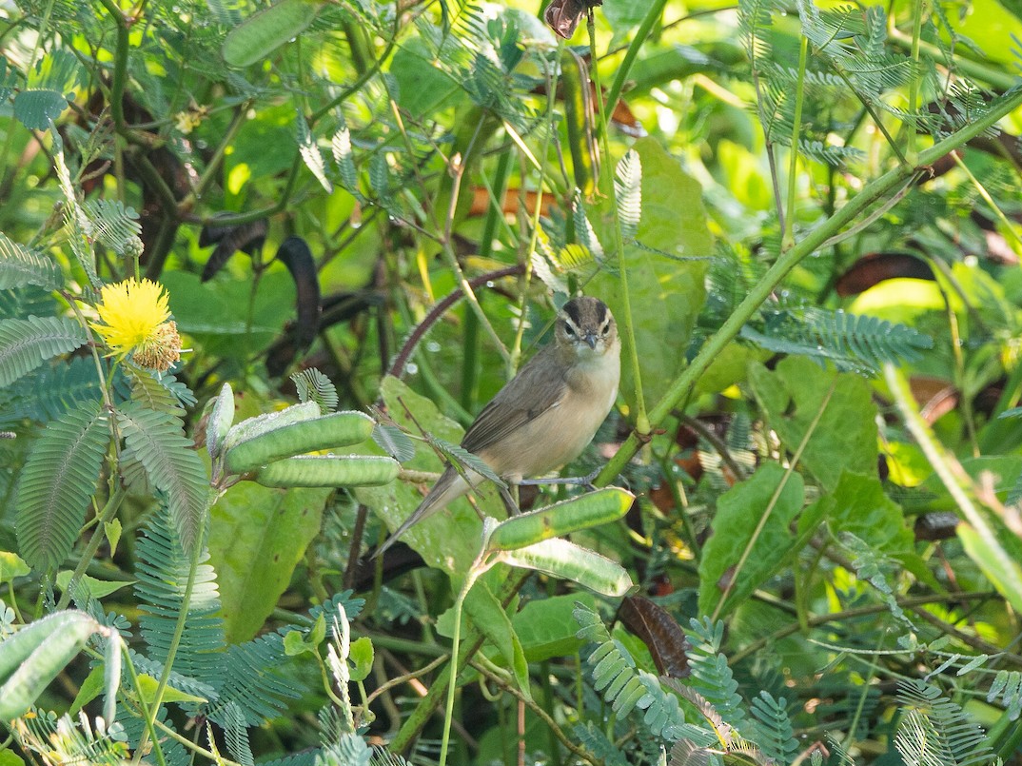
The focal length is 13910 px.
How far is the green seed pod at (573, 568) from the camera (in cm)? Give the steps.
Edge pixels: (500, 552), (627, 592)
Physical span ≈ 4.1 cm
Apparent span = √((627 − 500)² + (592 − 552)²) = 133 px
Distance from the camera = focal length × physical span / apparent span = 13910 × 4.1 / 133 = 428.8 cm
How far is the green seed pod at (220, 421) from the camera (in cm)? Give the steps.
Edge pixels: (230, 385), (210, 456)
Physical span ≈ 2.3 cm
Apparent span = √((230 − 210)² + (456 − 385)²) = 74 px
Distance from the camera = focal length × physical span / apparent span = 13910 × 2.3 / 74 = 432.3 cm
